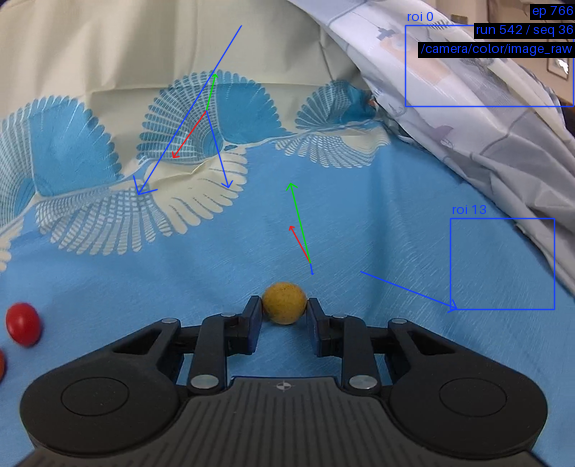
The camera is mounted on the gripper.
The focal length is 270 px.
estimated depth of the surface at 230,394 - 5.3 centimeters
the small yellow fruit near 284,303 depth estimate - 12.6 centimeters
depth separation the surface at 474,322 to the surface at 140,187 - 11.8 centimeters
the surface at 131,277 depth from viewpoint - 16.4 centimeters
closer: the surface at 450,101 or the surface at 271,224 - The surface at 271,224
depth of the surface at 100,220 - 20.9 centimeters
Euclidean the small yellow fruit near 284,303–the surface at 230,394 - 7.4 centimeters
